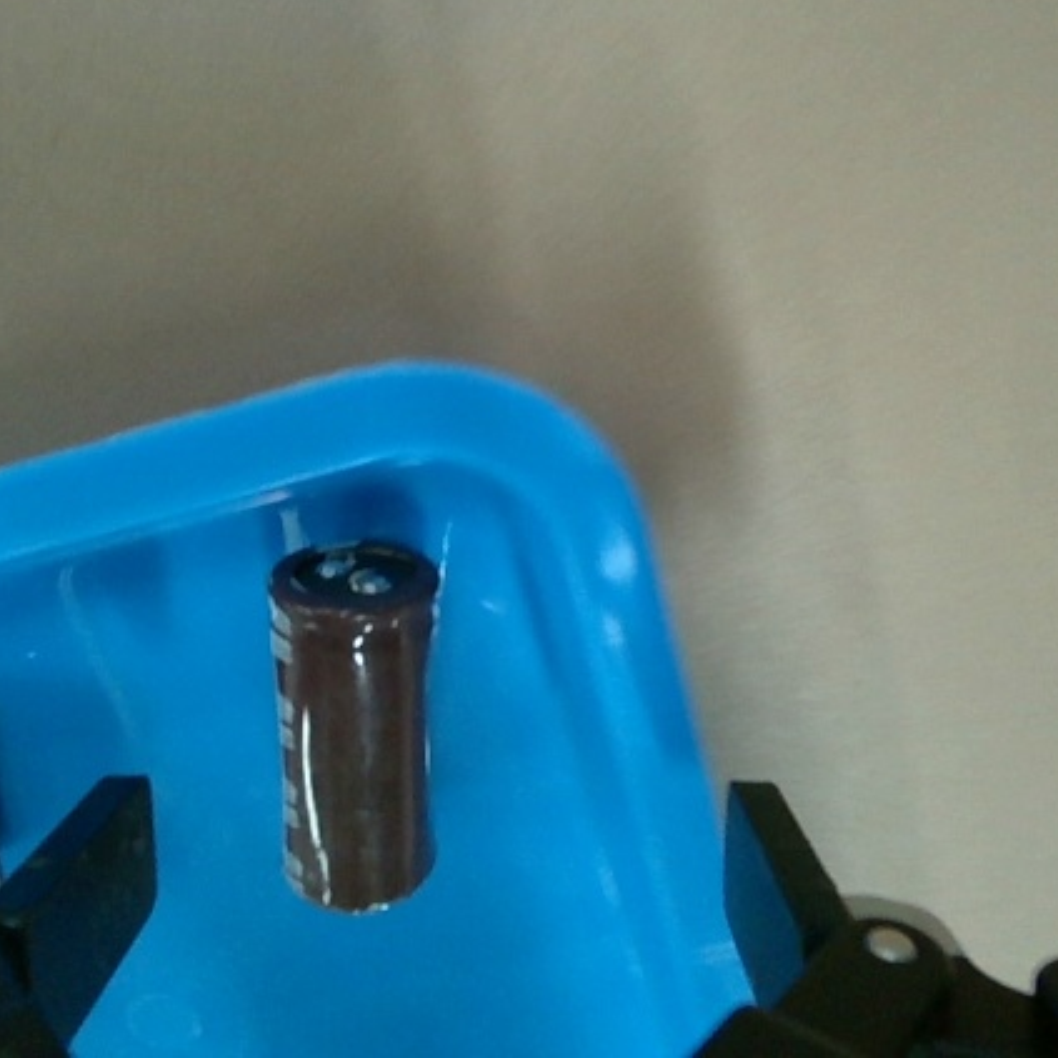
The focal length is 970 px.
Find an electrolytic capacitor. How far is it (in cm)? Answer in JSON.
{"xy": [351, 606], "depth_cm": 15.3}
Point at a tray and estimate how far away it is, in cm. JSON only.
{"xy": [83, 584], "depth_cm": 18.6}
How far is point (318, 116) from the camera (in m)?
0.16
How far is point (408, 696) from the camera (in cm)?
16.0
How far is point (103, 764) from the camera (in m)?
0.20
